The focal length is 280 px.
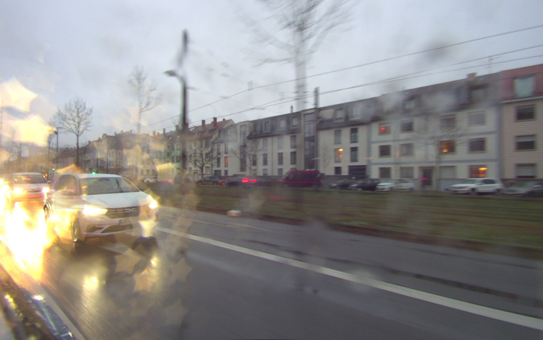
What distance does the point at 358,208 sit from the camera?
35.2 feet

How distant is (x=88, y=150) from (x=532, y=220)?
232 feet

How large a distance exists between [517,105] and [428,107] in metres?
8.70

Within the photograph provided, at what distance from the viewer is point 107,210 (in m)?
6.77

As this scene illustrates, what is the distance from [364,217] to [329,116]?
4048cm

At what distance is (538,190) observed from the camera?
21471 mm

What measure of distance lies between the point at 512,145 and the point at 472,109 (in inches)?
213

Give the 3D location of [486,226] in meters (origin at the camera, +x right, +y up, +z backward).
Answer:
(5.23, -1.34, -6.75)

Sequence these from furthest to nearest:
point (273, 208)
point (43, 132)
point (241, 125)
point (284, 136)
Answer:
point (241, 125) → point (284, 136) → point (43, 132) → point (273, 208)

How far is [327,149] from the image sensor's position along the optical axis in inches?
1773

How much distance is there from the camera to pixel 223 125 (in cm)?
6899

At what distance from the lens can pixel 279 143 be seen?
5186 centimetres

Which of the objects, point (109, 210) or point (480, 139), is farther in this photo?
point (480, 139)

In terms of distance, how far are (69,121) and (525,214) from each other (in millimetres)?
32722

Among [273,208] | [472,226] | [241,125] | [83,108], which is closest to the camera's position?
[472,226]

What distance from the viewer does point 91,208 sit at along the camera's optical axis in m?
6.57

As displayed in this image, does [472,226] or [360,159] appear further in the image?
[360,159]

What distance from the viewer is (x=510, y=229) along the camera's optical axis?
21.2 ft

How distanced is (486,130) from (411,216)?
31201 millimetres

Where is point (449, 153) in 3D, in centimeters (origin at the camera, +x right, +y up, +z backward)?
(2191, 175, -3389)

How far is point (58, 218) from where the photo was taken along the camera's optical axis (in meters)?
6.94

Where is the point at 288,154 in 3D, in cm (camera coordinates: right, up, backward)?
(369, 253, -5033)

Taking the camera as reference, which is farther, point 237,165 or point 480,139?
point 237,165
